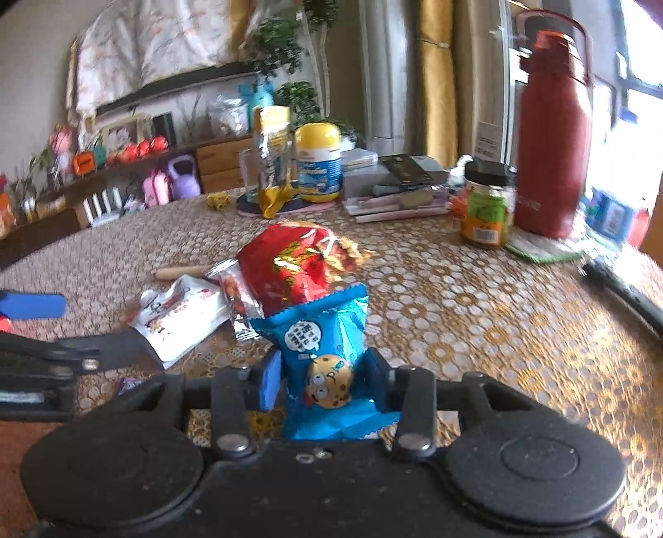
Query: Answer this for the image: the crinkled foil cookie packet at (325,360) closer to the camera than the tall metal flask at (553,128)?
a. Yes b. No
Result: a
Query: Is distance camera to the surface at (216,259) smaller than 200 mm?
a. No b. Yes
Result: a
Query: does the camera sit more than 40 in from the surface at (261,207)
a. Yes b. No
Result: b
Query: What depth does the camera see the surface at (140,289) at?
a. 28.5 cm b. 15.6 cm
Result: a
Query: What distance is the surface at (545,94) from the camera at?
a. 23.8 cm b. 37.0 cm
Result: a
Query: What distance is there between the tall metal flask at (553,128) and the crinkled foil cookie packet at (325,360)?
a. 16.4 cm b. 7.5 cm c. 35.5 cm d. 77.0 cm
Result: c
